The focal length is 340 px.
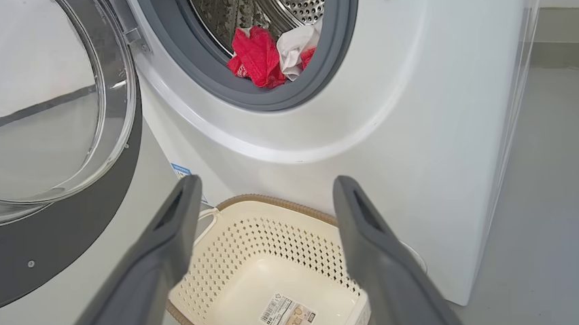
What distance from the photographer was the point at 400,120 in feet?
1.14

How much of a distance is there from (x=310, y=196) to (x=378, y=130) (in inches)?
7.22

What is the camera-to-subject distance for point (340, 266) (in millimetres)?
550

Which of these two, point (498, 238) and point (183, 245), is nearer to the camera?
point (183, 245)

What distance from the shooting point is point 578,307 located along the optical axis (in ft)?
1.59

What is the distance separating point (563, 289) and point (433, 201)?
0.30 metres

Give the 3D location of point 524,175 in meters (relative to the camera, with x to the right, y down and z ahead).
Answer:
(0.457, 0.025, 0.689)

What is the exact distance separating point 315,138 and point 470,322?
34.7 centimetres

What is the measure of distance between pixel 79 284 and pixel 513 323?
796 millimetres

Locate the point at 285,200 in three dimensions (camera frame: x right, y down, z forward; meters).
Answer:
(-0.009, 0.064, 0.559)

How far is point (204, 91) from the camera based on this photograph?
0.53 meters

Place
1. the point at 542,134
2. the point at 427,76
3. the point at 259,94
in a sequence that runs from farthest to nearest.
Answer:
the point at 542,134 → the point at 259,94 → the point at 427,76

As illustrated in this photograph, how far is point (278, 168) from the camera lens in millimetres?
512

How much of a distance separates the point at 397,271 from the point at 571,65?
3.785 feet

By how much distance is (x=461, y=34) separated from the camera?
10.68 inches

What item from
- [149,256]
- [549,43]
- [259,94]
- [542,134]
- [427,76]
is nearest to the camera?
[149,256]

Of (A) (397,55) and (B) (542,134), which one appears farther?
(B) (542,134)

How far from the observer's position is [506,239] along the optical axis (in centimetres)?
58.9

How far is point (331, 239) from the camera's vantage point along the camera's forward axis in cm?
52.6

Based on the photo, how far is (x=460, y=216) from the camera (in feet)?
1.28

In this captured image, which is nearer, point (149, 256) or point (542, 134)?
point (149, 256)

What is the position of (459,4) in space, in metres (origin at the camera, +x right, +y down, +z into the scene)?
(0.126, -0.119, 0.259)

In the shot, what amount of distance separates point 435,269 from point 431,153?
199 mm
